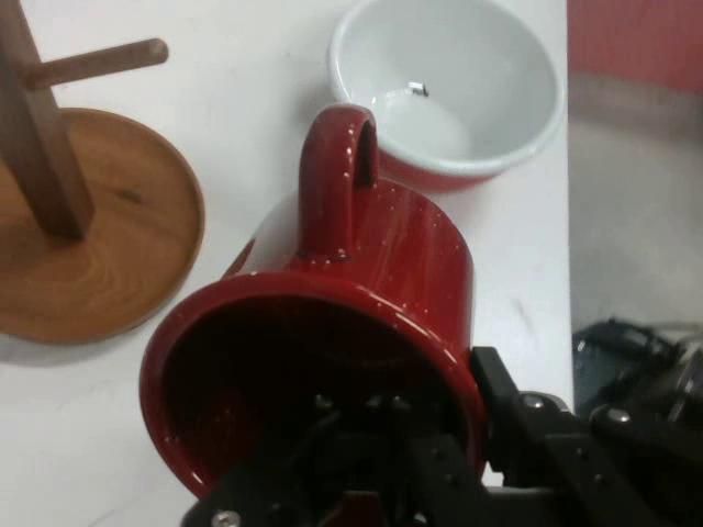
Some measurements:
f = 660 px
Query: How far away from the viewer does the spot at pixel <145, 81> sit?
[A] 5.4 inches
[B] 9.9 inches
[C] 18.0 inches
Result: C
Query: Estimate how far from the lens the spot at pixel <483, 219> is.
[A] 26.4 inches
[B] 39.0 inches
[C] 17.9 inches
Result: C
Query: Say the depth of the spot at pixel <269, 41>.
[A] 13.2 inches
[B] 8.9 inches
[C] 19.4 inches
Result: C
Query: I'd like the distance from the camera to the spot at pixel <556, 338>.
[A] 8.1 inches
[B] 16.7 inches
Result: B
Query: Is the distance from the camera to the spot at pixel <457, 318> smaller than the distance from the camera to the spot at pixel <395, 89>?
[A] No
[B] Yes
Result: B
Query: Camera-to-spot at pixel <111, 313> range?
[A] 28.6 inches
[B] 14.5 inches
[C] 20.4 inches
Result: B
Query: For the log: distance between the spot at pixel <111, 313> and the spot at pixel <145, 81>?
[A] 6.9 inches
[B] 2.9 inches
[C] 4.5 inches
Result: A
Query: What's the spatial distance between the spot at pixel <483, 219> and the spot at pixel <457, 318>?
[A] 12.1 inches
[B] 7.1 inches
[C] 20.8 inches
[D] 35.7 inches
Result: A
